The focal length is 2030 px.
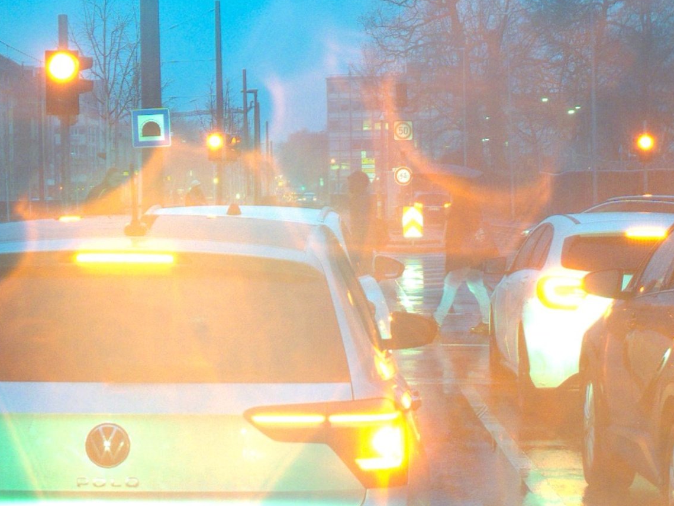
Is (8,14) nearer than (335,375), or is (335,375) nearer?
(335,375)

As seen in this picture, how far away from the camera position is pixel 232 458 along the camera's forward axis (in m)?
5.18

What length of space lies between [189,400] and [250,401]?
0.15 m

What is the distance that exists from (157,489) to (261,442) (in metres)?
0.29

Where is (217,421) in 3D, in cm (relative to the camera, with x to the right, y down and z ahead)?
(-30, 43, 516)

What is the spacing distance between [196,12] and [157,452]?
26925 mm

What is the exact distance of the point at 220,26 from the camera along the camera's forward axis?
31696mm

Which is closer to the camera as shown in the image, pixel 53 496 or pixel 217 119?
pixel 53 496

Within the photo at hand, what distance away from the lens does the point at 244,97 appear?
104 ft

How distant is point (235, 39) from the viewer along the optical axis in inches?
1250

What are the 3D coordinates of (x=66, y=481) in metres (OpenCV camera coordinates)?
(-0.68, 0.57, 5.15)

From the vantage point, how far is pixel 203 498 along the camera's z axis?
5.13 meters

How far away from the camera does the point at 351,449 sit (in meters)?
5.26

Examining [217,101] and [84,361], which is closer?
[84,361]

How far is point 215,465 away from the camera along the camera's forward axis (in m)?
5.16

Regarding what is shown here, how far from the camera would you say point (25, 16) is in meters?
31.6

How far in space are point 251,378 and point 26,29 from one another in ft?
88.2

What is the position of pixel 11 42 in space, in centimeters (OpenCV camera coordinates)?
(-506, -325, 3152)

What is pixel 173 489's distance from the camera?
203 inches

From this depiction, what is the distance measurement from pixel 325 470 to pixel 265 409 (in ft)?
0.71

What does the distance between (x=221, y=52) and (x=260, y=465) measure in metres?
26.9
